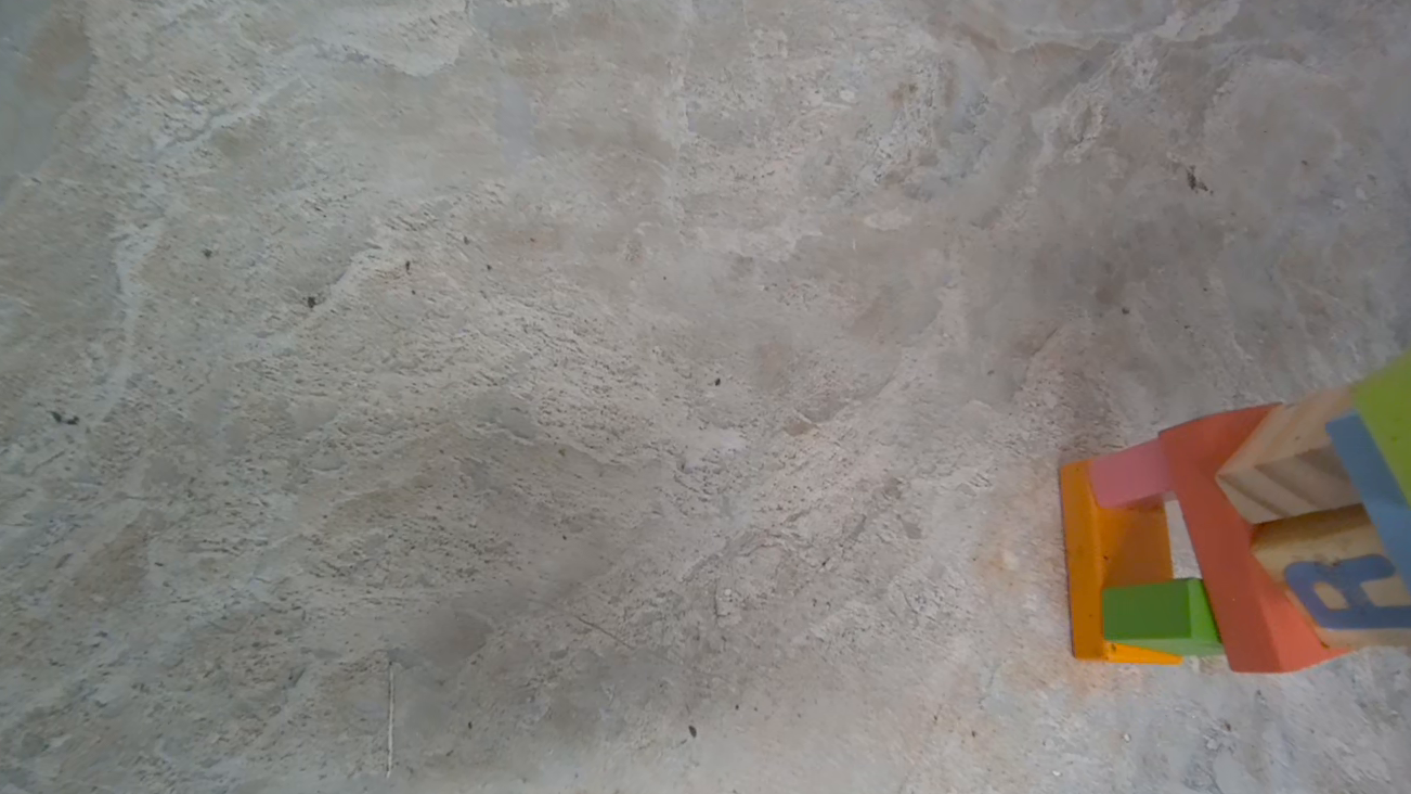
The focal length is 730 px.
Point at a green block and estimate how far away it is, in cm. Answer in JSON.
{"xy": [1154, 616], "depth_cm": 19.9}
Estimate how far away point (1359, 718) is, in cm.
25.3
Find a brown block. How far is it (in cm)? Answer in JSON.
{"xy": [1284, 476], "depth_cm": 16.5}
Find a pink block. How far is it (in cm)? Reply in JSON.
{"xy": [1133, 476], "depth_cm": 21.2}
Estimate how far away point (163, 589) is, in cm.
16.9
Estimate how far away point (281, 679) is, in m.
0.171
